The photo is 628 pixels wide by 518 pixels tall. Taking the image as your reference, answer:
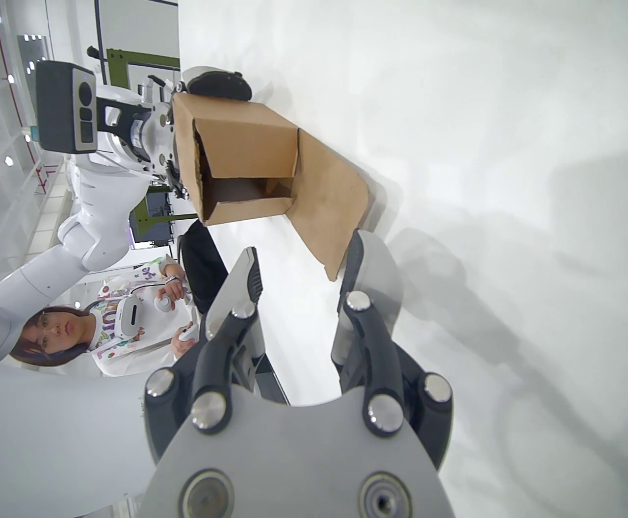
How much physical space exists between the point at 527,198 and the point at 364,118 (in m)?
0.094

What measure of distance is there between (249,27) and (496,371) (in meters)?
0.346

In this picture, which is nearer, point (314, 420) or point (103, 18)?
point (314, 420)

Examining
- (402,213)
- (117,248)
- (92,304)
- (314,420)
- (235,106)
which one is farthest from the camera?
(92,304)

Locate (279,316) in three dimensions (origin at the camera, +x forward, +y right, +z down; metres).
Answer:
(0.316, -0.038, 0.094)

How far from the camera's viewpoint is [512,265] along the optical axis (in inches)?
3.50

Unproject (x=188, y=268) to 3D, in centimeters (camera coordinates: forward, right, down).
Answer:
(80.0, -41.3, 7.5)

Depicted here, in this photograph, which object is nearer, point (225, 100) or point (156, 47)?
point (225, 100)

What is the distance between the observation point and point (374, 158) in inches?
5.40

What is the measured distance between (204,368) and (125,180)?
419 millimetres

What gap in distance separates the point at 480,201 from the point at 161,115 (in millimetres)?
280

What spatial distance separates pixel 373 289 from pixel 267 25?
0.255 meters

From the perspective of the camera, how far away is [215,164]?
160 millimetres

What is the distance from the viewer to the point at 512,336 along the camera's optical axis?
3.63 inches

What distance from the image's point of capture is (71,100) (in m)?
0.153

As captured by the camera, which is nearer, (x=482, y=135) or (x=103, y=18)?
(x=482, y=135)

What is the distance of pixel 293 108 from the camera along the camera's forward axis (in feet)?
0.642

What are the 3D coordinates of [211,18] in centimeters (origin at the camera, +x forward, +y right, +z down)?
(30.6, -13.4, -31.8)

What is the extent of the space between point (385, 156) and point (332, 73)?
0.072m

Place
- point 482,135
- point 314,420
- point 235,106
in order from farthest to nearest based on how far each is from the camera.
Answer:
point 235,106, point 482,135, point 314,420

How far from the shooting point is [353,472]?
48mm

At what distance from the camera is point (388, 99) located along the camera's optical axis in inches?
4.79

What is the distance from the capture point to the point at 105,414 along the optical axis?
0.359 metres
